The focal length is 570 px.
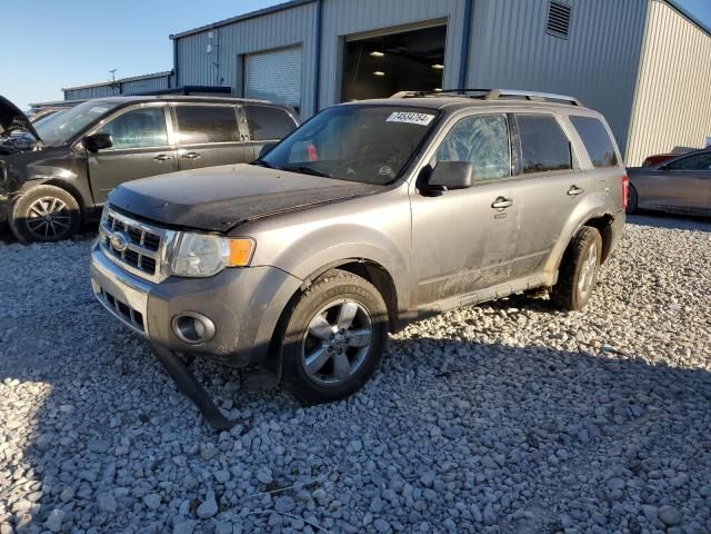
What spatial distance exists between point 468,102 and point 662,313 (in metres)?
2.94

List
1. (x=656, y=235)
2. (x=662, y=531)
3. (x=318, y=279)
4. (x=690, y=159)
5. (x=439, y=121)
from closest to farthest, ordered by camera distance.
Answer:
1. (x=662, y=531)
2. (x=318, y=279)
3. (x=439, y=121)
4. (x=656, y=235)
5. (x=690, y=159)

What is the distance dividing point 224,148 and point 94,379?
510 centimetres

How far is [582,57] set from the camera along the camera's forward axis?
14.3 metres

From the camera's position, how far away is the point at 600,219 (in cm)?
558

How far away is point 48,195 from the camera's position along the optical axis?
7.04 metres

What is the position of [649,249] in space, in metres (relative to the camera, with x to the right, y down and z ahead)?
(4.16, -0.24, 8.09)

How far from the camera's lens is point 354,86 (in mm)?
19188

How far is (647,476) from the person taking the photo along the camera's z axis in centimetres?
292

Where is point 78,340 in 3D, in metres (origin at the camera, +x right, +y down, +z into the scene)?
(-2.04, 0.54, 4.20)

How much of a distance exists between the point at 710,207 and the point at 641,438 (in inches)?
368

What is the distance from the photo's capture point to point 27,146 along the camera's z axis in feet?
22.7

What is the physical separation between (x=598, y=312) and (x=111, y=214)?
434 centimetres

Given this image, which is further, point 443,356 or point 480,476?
point 443,356

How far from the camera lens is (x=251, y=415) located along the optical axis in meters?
3.35

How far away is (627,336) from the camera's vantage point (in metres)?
4.84

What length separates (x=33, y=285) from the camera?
18.0ft

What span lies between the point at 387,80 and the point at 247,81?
5541mm

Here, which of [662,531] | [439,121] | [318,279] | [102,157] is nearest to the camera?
[662,531]

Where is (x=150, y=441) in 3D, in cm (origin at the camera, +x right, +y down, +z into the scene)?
(-110, 93, 306)

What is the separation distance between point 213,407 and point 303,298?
79cm

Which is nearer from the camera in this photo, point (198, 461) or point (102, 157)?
point (198, 461)
